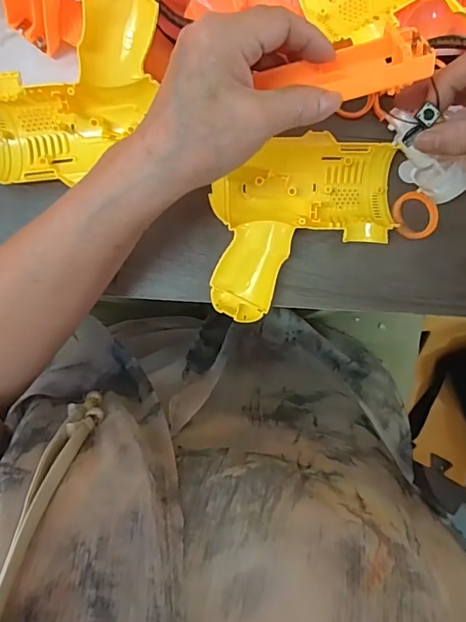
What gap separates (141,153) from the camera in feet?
0.689

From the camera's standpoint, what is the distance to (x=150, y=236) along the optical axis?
1.061 ft

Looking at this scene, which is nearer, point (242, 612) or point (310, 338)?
point (242, 612)

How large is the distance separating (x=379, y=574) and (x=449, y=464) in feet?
1.543

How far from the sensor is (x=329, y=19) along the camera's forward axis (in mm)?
281

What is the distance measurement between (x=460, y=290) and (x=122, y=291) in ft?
0.834

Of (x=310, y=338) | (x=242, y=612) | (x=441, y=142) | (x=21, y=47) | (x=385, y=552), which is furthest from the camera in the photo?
(x=310, y=338)

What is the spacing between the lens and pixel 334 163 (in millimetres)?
310

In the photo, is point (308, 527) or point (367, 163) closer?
point (308, 527)

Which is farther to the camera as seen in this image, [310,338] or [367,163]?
[310,338]

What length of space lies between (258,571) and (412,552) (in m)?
0.078

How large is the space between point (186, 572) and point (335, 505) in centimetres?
7.3

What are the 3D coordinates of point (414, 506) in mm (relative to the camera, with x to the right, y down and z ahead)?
(103, 109, 254)

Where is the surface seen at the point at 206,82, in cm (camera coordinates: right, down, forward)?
(-1.2, -10.4, 19.4)

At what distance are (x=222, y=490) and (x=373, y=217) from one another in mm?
212

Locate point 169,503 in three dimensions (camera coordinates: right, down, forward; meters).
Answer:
(-0.027, 0.084, 0.208)

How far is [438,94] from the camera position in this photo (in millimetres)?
243

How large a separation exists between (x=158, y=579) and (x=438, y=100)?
0.911 ft

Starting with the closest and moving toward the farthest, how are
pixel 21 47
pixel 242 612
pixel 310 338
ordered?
pixel 242 612 < pixel 21 47 < pixel 310 338

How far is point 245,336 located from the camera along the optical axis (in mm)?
415

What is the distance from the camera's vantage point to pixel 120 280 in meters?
0.325

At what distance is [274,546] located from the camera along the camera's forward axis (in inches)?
7.55

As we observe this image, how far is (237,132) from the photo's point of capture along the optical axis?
19.9cm
